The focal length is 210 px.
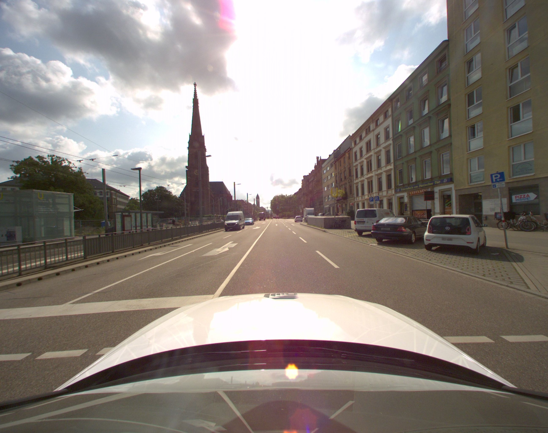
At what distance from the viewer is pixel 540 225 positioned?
1258 cm

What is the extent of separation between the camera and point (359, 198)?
131 ft

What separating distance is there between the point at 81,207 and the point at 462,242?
96.1 ft

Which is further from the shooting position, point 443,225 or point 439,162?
point 439,162

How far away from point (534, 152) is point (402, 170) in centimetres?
1370

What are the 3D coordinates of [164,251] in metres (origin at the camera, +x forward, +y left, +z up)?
(11.19, 6.17, -1.95)

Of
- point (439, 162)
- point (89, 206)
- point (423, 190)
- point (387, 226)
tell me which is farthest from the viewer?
point (89, 206)

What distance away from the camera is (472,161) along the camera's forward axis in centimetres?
1910

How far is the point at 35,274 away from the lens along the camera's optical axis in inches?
260

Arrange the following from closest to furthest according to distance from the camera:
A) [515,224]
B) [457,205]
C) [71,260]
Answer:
[71,260] → [515,224] → [457,205]

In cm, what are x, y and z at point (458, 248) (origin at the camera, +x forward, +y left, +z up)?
(810, -715, -130)

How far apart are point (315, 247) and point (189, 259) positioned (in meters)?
5.71

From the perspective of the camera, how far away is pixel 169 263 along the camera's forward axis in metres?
7.61

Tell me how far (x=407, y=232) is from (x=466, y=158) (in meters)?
12.3

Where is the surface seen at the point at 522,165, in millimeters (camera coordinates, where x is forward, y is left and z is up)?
(13540, -16162, 3253)

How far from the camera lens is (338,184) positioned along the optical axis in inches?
2053

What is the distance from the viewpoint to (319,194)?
7303cm

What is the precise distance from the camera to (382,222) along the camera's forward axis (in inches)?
449

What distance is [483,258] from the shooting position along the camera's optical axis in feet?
22.4

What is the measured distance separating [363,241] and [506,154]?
13145 mm

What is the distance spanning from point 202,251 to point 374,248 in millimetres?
8306

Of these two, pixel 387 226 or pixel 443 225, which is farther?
pixel 387 226

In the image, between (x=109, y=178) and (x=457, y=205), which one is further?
(x=109, y=178)
